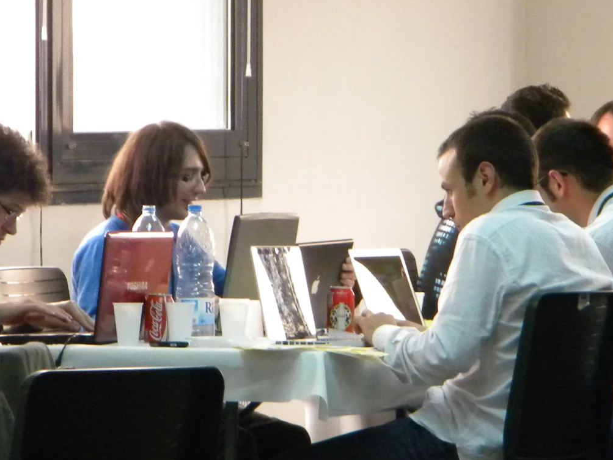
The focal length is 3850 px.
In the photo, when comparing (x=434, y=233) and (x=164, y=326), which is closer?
(x=164, y=326)

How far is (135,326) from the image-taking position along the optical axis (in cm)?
823

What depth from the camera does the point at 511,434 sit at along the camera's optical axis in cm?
783

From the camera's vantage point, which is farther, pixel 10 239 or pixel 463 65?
pixel 463 65

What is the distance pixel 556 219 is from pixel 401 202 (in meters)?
6.46

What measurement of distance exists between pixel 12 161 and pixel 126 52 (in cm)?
375

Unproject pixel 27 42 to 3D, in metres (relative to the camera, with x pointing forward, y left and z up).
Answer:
(11.38, 0.83, 0.55)

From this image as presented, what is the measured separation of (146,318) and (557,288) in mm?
914

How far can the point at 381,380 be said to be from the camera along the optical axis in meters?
8.17

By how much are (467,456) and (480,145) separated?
0.68m

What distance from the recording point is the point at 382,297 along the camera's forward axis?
884cm

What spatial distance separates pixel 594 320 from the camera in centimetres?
795

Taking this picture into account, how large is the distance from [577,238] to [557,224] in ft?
0.24

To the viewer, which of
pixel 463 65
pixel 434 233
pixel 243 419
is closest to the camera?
pixel 243 419

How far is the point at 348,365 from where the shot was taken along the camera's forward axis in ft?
26.6

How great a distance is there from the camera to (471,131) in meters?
8.27

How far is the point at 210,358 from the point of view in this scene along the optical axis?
7.97 metres

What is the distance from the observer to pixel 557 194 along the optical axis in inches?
357

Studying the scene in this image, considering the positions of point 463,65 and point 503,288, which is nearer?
point 503,288

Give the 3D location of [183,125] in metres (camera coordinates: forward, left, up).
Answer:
(10.68, 0.34, 0.29)

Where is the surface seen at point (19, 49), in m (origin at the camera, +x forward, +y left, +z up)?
(11.35, 0.84, 0.53)

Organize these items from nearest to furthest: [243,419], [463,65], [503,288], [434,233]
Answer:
[503,288] → [243,419] → [434,233] → [463,65]

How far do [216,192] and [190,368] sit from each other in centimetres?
773
